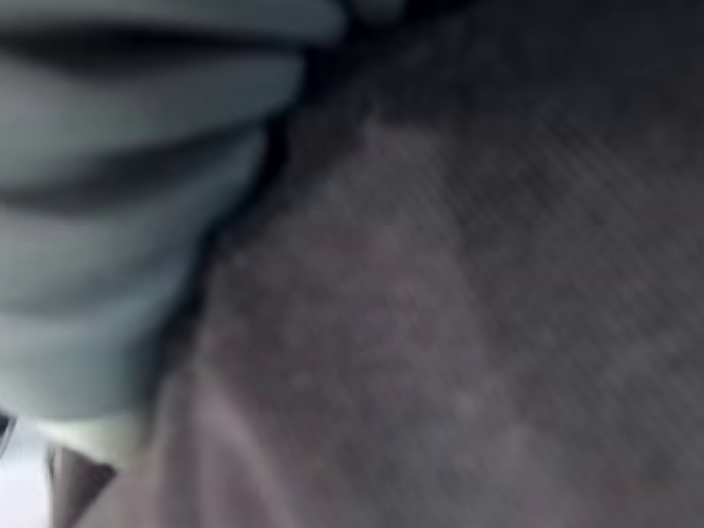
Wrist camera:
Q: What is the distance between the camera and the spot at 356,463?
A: It's roughly 61 mm from the lens.
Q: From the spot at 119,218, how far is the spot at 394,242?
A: Just about 28 mm.
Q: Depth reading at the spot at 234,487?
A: That's 67 mm.
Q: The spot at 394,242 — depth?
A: Its depth is about 65 mm.
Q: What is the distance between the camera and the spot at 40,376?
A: 72 mm from the camera.
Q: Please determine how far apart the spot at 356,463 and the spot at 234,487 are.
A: Roughly 16 mm.
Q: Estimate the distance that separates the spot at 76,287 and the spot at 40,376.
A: Approximately 16 mm.
